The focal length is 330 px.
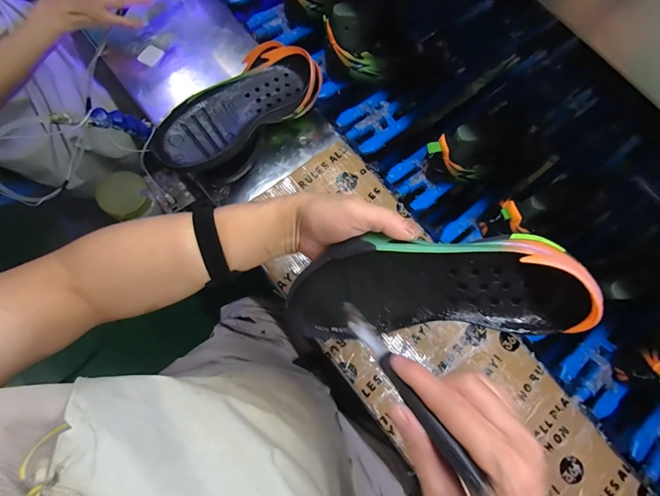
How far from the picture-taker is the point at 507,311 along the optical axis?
0.296 metres

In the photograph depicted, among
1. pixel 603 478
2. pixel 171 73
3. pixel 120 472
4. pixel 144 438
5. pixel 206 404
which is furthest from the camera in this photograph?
pixel 171 73

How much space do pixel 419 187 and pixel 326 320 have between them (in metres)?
0.357

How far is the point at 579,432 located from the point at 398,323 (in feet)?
1.199

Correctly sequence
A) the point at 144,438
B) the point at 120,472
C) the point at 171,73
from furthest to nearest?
the point at 171,73 > the point at 144,438 > the point at 120,472

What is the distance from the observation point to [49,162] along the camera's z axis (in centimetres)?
68.9

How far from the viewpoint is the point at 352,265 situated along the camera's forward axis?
317 millimetres

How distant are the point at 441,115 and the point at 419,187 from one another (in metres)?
0.249

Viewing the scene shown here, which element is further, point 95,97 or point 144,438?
point 95,97

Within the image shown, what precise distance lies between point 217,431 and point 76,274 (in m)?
0.185

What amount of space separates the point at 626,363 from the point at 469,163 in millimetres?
394

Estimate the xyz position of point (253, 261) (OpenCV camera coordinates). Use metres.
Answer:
(-0.077, 0.014, 0.338)

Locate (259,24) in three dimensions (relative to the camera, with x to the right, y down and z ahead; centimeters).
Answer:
(-14.0, -44.0, 66.0)

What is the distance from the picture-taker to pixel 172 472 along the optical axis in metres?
0.227

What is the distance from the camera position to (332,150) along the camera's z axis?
550mm

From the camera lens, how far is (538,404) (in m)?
0.473

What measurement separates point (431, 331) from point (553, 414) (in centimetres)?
20.3

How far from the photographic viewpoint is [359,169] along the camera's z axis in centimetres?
54.5

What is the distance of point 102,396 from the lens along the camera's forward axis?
235 millimetres

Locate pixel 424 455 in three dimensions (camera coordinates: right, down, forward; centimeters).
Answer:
(5.9, 13.0, 21.0)

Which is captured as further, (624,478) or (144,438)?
(624,478)

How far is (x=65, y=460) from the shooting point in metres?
0.186

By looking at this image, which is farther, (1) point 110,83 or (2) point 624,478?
(1) point 110,83
